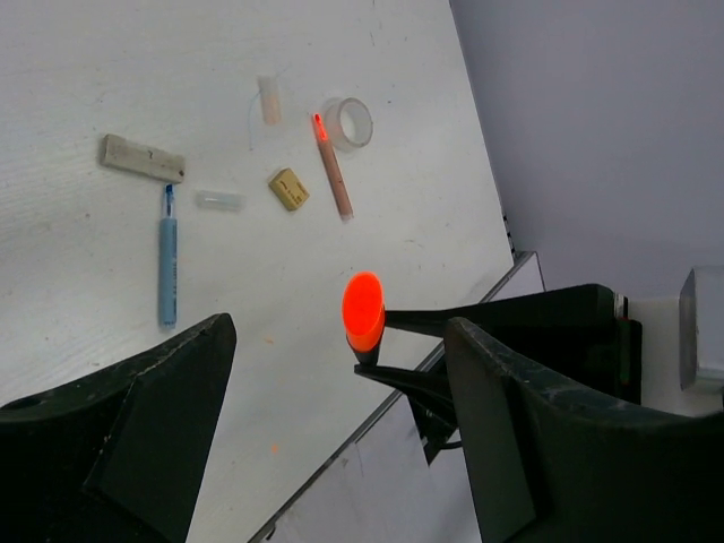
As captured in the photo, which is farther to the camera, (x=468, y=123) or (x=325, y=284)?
(x=468, y=123)

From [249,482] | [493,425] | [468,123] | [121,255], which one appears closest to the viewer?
[493,425]

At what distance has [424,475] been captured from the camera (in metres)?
0.550

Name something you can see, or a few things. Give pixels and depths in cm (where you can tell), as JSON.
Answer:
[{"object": "pink pen", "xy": [330, 169], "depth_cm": 43.6}, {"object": "tan eraser", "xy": [289, 188], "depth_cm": 39.3}, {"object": "blue pen", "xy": [167, 255], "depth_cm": 32.2}, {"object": "orange cap", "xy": [362, 311], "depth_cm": 18.7}, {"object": "clear cap", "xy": [217, 200]}, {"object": "clear tape ring", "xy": [347, 123]}]

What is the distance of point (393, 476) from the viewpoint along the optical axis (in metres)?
0.506

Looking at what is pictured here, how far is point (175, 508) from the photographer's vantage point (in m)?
0.105

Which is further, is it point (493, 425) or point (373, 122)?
point (373, 122)

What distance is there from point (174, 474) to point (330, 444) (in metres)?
0.359

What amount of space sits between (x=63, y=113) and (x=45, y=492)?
0.295m

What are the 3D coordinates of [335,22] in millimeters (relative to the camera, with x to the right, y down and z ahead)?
(-19, -258, 449)

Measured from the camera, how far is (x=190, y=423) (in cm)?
11.4

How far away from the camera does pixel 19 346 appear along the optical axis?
10.49 inches

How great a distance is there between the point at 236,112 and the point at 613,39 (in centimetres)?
48.8

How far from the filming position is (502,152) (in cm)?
70.5

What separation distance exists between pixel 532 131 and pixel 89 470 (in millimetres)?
713

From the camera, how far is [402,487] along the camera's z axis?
1.699ft

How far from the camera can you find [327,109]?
0.442 meters

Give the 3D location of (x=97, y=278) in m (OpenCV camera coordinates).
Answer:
(-0.172, 0.002, 0.297)
